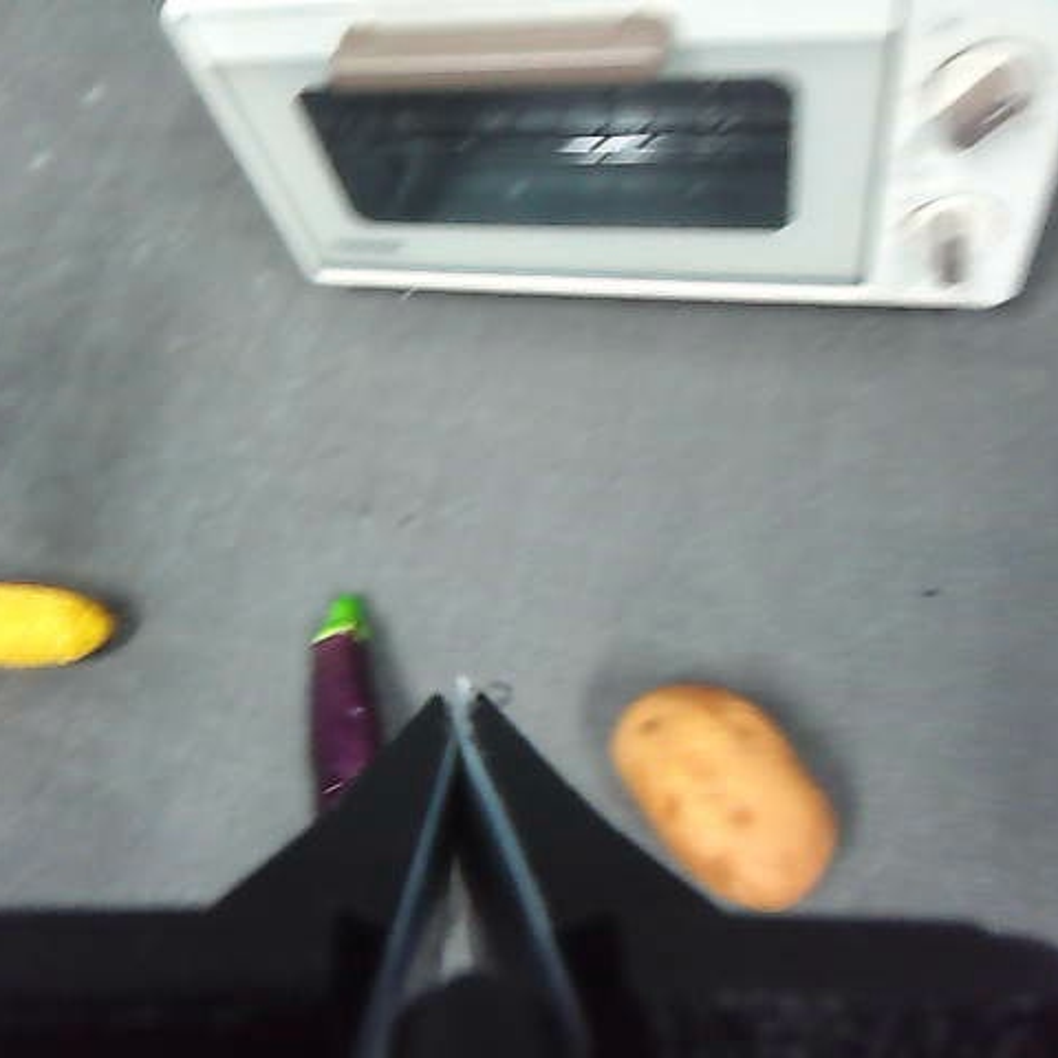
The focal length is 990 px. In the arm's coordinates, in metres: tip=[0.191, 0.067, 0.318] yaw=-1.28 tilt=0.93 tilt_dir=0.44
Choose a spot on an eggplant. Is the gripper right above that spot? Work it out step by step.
Eggplant: pixel (340, 708)
Where the gripper would land: (606, 990)
Offset right in the image ~ -0.107 m
Offset up in the image ~ 0.110 m
Image right, in the arm's axes = (cos(yaw), sin(yaw)) = (cos(-1.28), sin(-1.28)) = (0.287, -0.958)
Image up, in the arm's axes = (-sin(yaw), cos(yaw)) = (0.958, 0.287)
Move = offset right * image right + offset up * image up = -0.107 * (0.287, -0.958) + 0.110 * (0.958, 0.287) = (0.075, 0.134) m
Target = tip + move = (0.191, 0.067) + (0.075, 0.134) = (0.266, 0.201) m
Distance to move = sqrt(0.075**2 + 0.134**2) = 0.154 m
Lined up (within 0.02 m)? 0.154 >= 0.02, so no
